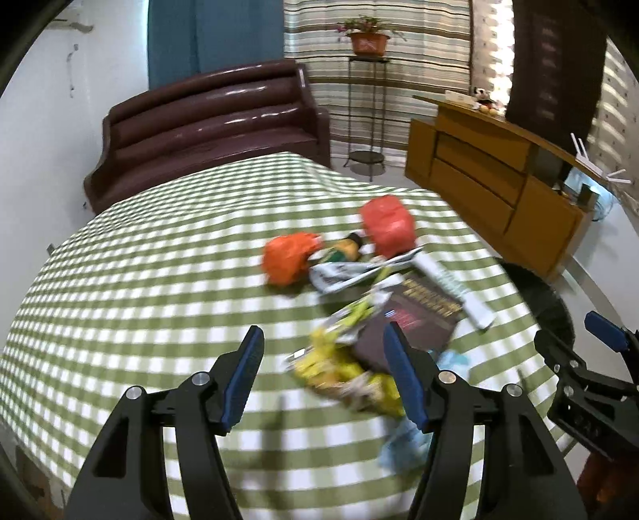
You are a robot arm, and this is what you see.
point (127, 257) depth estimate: 26.0 centimeters.
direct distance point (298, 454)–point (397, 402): 7.0 centimeters.
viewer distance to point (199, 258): 25.3 centimeters.
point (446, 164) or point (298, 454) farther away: Point (446, 164).
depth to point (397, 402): 12.8 centimeters.
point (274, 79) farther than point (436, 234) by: 133.0 centimeters.
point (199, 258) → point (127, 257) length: 13.3 centimeters.
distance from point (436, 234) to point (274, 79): 212.4 centimeters.
